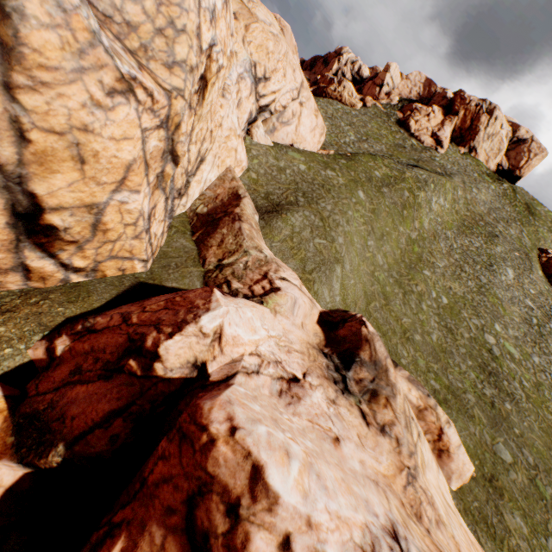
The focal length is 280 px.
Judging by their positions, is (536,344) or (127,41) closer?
(127,41)

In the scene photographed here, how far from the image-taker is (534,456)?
19656 mm

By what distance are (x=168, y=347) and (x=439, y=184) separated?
45922 millimetres

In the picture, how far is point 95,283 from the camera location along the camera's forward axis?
1324 centimetres

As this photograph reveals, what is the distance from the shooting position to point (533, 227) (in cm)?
5703

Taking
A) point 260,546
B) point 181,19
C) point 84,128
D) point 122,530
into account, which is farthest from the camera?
point 181,19

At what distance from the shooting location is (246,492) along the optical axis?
18.7 ft

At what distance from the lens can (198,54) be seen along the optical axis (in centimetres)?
1116

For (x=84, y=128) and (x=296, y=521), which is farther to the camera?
(x=84, y=128)

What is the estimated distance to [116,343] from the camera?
33.2 ft

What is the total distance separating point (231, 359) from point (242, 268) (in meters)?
6.70

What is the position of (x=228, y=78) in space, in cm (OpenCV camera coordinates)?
(-332, -1390, 1947)

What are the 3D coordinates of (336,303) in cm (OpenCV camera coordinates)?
(444, 199, 2017)

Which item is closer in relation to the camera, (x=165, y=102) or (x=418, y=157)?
(x=165, y=102)

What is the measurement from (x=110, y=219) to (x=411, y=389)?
18.0 m

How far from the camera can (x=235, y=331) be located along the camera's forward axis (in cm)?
1101

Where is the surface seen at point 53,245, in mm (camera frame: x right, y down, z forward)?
(-8826, -1217, 10969)

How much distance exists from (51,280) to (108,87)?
841 centimetres

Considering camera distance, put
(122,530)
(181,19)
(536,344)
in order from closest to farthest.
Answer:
(122,530)
(181,19)
(536,344)

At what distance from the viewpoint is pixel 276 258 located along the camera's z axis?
1891 centimetres

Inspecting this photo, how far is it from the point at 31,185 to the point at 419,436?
65.9 feet

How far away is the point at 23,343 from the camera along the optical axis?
10.1 meters

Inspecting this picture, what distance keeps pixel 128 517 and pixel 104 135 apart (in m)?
11.0
